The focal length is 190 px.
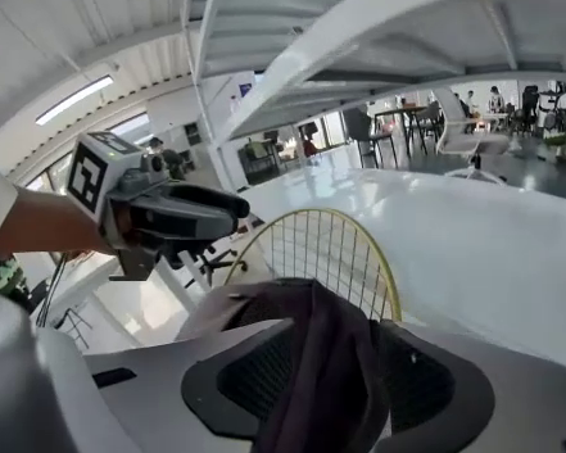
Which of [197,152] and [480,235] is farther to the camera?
[197,152]

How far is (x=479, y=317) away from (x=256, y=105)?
1.889 ft

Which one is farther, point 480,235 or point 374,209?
point 374,209

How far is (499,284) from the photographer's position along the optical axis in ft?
0.596

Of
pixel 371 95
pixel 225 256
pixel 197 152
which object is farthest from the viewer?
pixel 197 152

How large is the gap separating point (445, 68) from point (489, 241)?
50.3cm

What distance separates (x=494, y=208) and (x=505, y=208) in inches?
1.22

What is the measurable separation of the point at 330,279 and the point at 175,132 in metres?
4.182

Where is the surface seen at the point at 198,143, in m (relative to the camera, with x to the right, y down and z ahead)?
(-1.710, -1.603, 3.655)

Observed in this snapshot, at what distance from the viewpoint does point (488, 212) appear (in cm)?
31.6

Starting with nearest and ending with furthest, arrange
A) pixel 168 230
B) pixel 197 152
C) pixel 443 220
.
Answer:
pixel 168 230
pixel 443 220
pixel 197 152

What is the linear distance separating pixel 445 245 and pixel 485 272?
0.105 meters

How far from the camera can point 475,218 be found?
1.059 feet

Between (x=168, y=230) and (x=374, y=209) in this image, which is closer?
(x=168, y=230)

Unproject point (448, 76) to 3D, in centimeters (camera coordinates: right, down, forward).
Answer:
(51.1, -51.6, 38.8)

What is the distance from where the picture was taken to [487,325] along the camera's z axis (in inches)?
6.03

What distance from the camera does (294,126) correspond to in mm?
1310

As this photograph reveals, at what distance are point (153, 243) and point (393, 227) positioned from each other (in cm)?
47.7

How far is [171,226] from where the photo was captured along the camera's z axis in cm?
17.1

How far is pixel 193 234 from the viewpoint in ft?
0.578

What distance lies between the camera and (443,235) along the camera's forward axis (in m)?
0.334

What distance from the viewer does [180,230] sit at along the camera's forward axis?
173 millimetres

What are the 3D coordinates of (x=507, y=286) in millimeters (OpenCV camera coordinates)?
(349, 102, 170)
